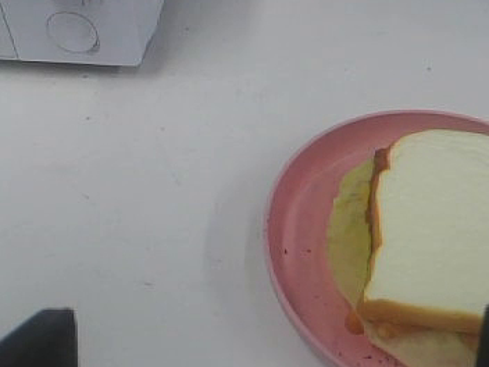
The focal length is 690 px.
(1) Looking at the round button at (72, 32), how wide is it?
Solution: 1.4 in
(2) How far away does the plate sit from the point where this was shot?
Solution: 17.8 in
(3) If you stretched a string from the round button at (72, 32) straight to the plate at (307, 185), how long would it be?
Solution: 8.2 in
